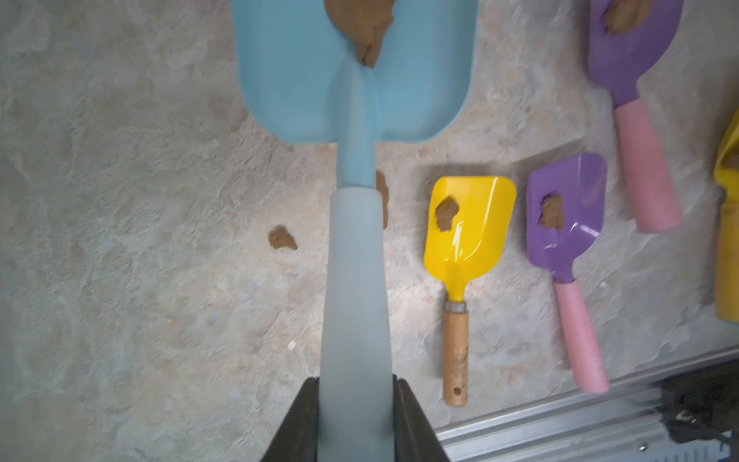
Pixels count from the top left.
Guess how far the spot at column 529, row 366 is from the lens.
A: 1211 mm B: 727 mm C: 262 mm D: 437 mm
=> C
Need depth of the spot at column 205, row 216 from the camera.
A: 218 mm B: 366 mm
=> A
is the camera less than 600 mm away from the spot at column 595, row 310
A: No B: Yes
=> B
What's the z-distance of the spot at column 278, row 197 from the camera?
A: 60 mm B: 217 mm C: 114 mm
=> B
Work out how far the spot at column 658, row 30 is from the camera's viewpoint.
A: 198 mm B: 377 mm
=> A
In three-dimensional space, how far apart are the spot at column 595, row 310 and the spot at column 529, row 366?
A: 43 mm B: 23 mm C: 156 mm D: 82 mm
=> D
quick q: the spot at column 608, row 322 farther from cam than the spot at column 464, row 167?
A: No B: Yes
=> B
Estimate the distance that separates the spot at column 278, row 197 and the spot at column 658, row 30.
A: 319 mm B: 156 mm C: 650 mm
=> A
